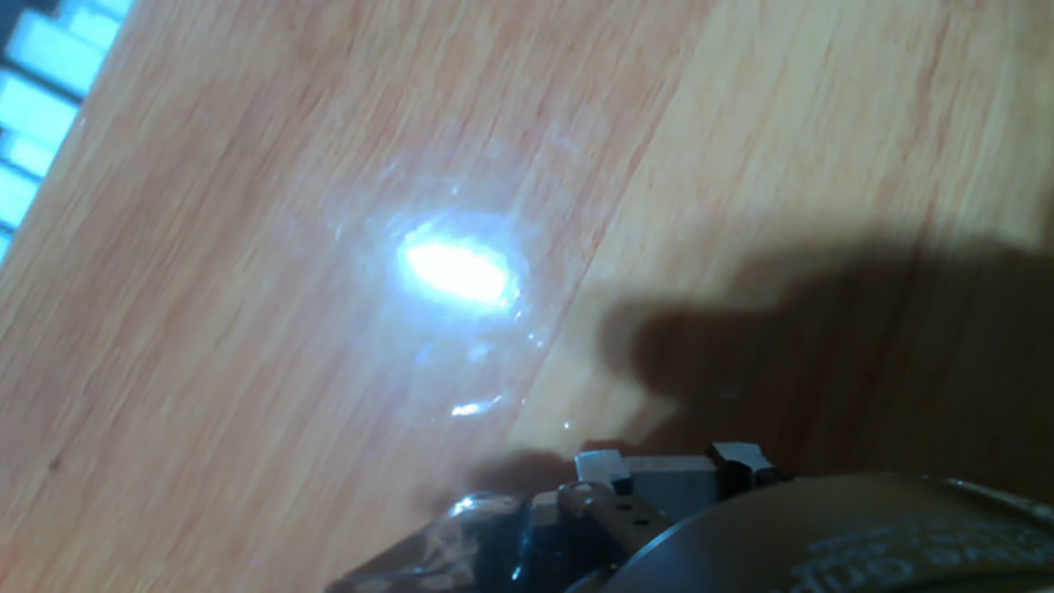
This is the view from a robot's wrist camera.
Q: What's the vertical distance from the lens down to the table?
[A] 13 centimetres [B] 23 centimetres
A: B
